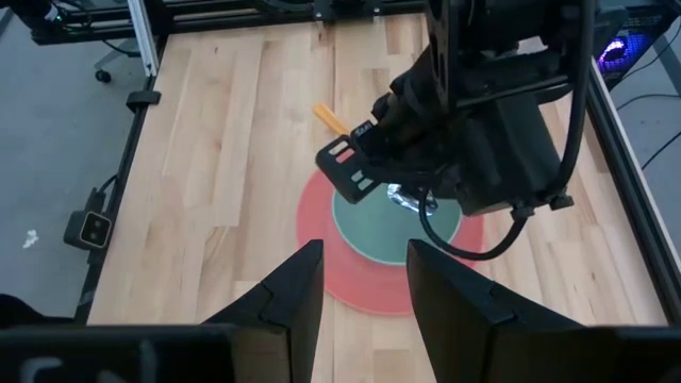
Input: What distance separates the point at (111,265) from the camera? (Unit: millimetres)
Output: about 481 mm
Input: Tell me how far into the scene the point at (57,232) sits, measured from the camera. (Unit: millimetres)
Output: about 1418 mm
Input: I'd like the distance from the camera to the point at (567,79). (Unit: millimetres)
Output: about 190 mm
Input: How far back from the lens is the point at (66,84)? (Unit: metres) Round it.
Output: about 1.77 m
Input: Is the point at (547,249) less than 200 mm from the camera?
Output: no
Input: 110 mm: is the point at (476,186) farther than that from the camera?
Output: yes
